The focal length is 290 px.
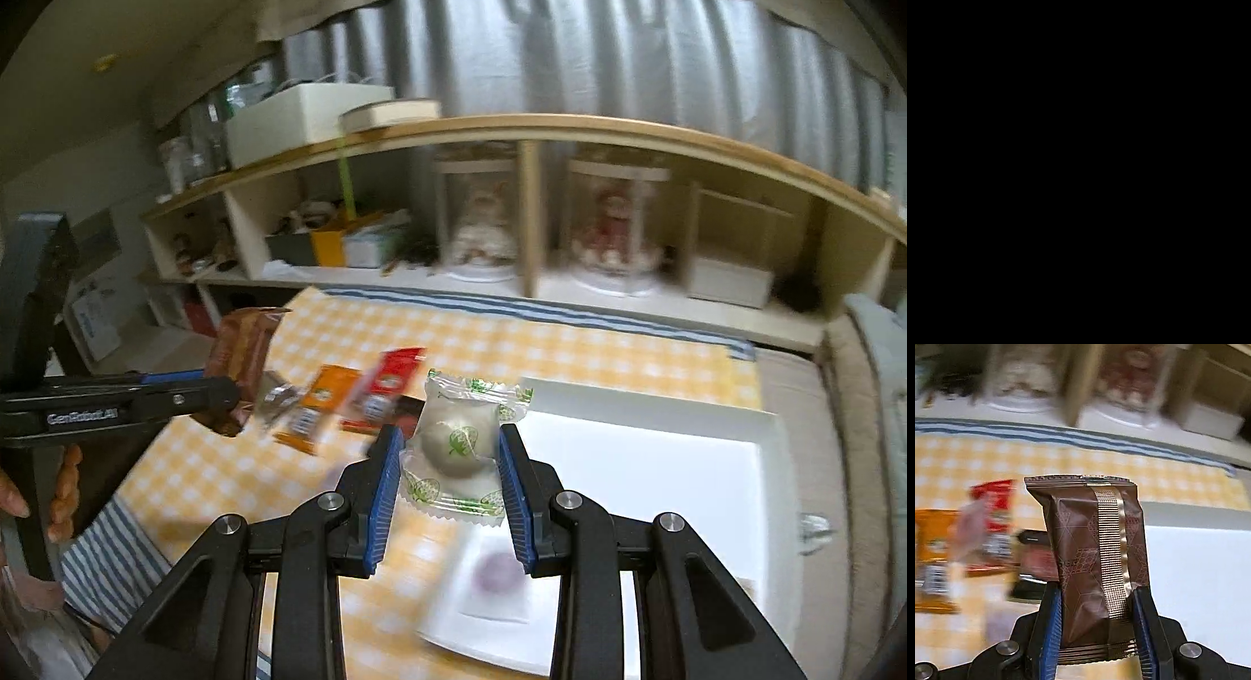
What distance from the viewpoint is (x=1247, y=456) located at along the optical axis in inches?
27.98

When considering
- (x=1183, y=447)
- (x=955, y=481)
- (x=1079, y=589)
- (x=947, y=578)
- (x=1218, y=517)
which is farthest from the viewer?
(x=1183, y=447)

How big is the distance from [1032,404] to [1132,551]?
0.533 metres

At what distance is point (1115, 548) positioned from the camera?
4.50 inches

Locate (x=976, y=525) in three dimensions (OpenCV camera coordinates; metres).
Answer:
(-0.129, 0.016, 0.353)

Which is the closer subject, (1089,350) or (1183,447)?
(1089,350)

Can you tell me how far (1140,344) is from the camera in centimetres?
58.4

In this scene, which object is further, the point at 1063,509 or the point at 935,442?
the point at 935,442

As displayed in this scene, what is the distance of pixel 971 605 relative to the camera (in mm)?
310

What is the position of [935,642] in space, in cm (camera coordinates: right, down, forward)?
(-15.5, 13.5, 27.1)

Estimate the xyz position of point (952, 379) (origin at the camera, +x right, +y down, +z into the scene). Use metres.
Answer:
(-0.297, -0.301, 0.600)

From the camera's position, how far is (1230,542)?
48.7 centimetres

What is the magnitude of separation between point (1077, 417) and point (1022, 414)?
0.106 meters

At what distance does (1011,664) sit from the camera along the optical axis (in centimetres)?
7.1

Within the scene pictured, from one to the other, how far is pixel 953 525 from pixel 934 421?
0.810 feet

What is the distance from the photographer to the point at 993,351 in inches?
19.91

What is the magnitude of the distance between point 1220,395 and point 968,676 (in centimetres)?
82.3

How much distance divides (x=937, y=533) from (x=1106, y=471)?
289 mm

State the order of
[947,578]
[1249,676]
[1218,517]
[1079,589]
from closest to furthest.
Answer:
[1249,676] → [1079,589] → [947,578] → [1218,517]

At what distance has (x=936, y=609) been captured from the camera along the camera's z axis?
0.940ft

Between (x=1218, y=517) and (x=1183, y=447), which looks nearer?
(x=1218, y=517)

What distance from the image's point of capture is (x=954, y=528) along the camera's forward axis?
1.132ft

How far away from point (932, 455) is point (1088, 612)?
421 millimetres
